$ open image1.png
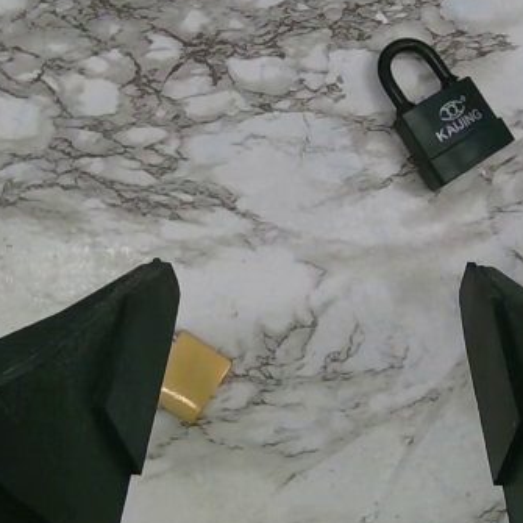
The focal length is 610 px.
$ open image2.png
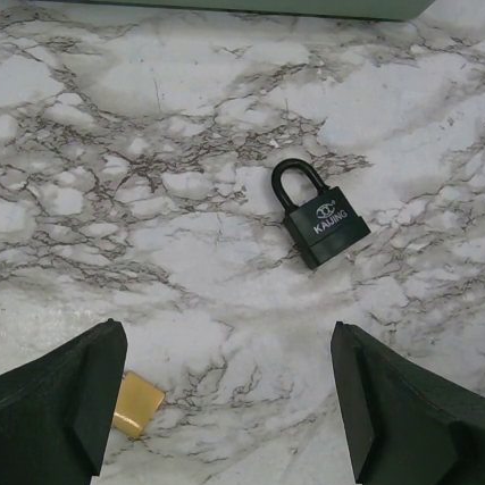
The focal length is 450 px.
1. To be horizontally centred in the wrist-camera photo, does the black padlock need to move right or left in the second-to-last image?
left
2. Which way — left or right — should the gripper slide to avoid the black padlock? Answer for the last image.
left
